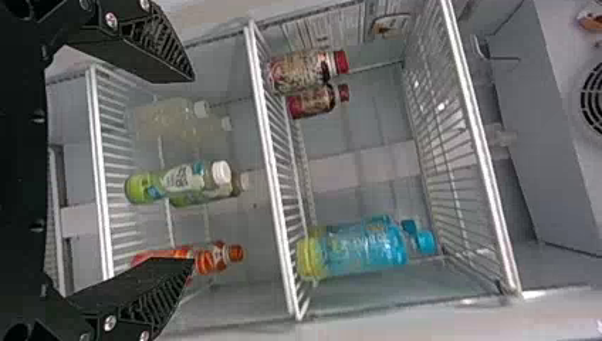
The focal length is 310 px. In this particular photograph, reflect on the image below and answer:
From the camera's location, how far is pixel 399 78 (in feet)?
2.517

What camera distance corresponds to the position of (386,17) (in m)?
0.538

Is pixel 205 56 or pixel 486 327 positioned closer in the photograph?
pixel 486 327

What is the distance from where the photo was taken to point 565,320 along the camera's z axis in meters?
0.329

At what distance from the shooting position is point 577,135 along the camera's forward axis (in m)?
0.504

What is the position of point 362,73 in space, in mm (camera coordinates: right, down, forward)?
(143, -241, 774)

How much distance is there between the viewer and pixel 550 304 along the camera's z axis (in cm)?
37.0

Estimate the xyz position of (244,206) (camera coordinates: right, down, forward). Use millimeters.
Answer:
(-157, 97, 799)

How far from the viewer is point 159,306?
12.9 centimetres

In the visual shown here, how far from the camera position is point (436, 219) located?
2.287ft

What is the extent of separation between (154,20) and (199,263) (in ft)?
1.457

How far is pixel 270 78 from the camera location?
48.5cm

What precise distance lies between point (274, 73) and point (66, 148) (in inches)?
31.69

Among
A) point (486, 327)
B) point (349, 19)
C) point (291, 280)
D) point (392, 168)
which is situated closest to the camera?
point (486, 327)

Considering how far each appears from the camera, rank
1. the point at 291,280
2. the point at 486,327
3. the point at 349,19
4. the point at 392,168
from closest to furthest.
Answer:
the point at 486,327 < the point at 291,280 < the point at 349,19 < the point at 392,168

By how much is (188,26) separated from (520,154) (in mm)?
694

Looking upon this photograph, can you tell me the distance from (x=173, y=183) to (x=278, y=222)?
0.208 m

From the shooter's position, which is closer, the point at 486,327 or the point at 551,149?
the point at 486,327

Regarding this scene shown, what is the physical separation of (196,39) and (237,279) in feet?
1.877

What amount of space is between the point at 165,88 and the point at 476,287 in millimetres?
691

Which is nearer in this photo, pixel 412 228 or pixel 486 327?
pixel 486 327

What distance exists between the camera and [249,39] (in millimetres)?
458

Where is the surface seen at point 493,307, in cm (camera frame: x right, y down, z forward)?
(23.8, 17.6, 38.8)
